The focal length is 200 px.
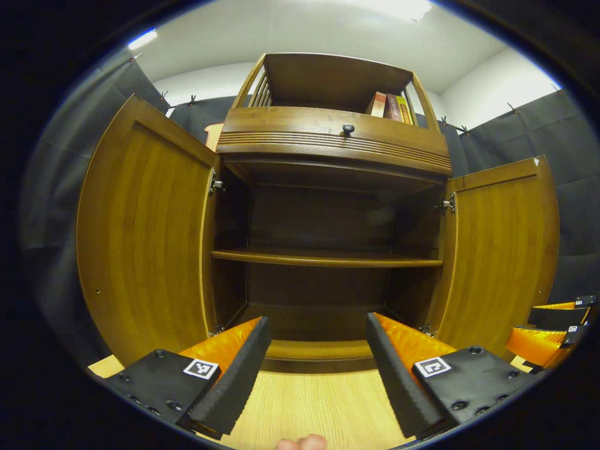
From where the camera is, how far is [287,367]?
43.3cm

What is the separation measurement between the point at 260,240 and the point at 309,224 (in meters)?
0.203

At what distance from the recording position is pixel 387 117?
1.799 feet

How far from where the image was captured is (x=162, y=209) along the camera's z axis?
24.1 centimetres

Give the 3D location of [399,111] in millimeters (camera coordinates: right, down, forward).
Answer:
(344, -464, 539)

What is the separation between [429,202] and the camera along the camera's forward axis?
47.7 cm

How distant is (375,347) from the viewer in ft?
0.337

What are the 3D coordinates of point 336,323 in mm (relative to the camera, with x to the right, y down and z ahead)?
(128, 413, 647)

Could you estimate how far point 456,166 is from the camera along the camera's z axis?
933 mm

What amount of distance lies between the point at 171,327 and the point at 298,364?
1.304 ft

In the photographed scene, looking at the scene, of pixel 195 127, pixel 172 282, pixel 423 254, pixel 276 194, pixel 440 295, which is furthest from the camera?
pixel 195 127

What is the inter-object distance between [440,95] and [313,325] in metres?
2.330

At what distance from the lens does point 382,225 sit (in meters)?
0.766

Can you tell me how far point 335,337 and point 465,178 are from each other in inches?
24.73

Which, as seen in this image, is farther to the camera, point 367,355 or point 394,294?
point 394,294

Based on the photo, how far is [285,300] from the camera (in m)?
0.762

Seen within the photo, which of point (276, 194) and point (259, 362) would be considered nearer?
point (259, 362)
